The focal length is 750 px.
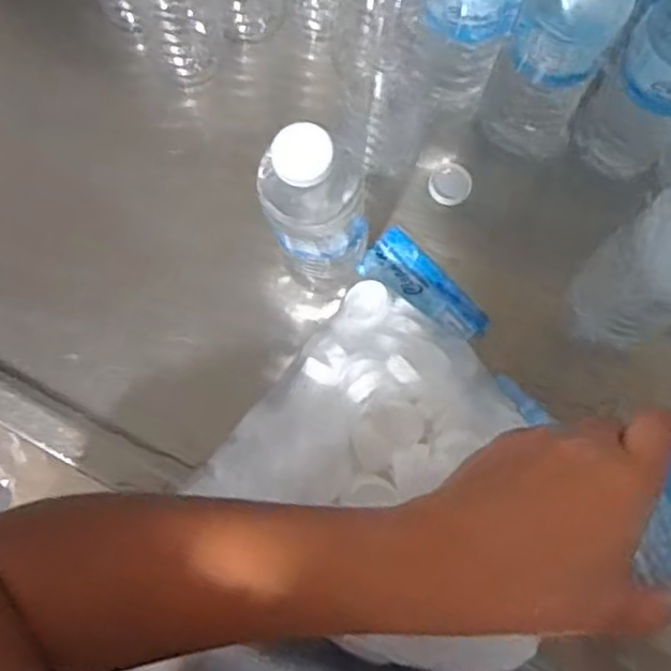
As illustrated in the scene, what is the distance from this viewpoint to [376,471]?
0.471 meters

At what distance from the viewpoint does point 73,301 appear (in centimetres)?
56.7

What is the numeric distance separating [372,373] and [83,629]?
0.210 metres

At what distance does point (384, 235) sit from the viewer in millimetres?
564

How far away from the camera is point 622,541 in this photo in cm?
32.8

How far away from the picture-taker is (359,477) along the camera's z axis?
465mm

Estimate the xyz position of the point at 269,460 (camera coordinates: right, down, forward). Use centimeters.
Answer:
(-4.2, 7.4, 47.0)

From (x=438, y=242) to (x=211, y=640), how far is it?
0.391 meters

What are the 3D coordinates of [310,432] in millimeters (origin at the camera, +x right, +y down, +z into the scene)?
(-17, 56, 460)

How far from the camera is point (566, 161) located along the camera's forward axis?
58.3 centimetres

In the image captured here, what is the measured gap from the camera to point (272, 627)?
1.105 feet

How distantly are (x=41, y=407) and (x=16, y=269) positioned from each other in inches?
4.54

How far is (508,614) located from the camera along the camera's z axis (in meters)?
0.327

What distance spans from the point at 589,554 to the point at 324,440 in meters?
0.172

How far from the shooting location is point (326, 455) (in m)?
0.454

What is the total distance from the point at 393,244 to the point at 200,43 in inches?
9.11

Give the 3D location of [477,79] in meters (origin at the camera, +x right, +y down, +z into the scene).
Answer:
(0.109, -0.198, 0.569)
